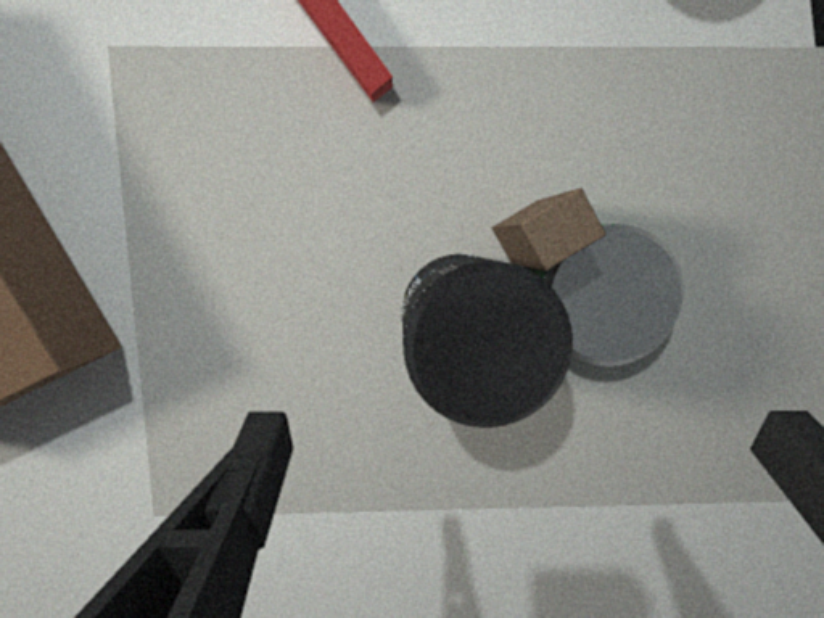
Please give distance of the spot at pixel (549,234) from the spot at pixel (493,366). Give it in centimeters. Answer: approx. 7.4 cm
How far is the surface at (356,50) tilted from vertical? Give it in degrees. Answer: approx. 90 degrees
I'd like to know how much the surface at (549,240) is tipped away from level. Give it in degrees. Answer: approx. 0 degrees
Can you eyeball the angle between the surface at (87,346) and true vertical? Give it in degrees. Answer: approx. 0 degrees
